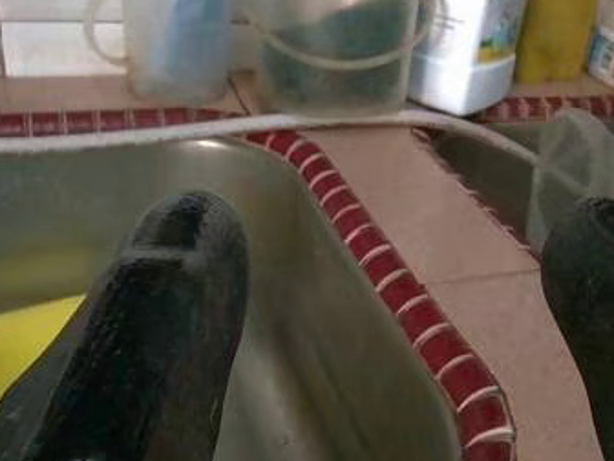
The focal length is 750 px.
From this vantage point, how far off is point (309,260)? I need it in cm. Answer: 40.6 centimeters from the camera.
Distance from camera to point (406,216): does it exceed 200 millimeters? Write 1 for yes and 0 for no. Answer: 1
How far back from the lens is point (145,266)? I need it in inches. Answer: Maybe 3.2 inches.
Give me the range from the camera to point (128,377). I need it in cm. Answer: It's roughly 6.6 centimeters from the lens.
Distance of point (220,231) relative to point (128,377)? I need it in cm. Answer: 3.5 centimeters
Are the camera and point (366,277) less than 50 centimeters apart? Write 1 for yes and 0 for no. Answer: 1
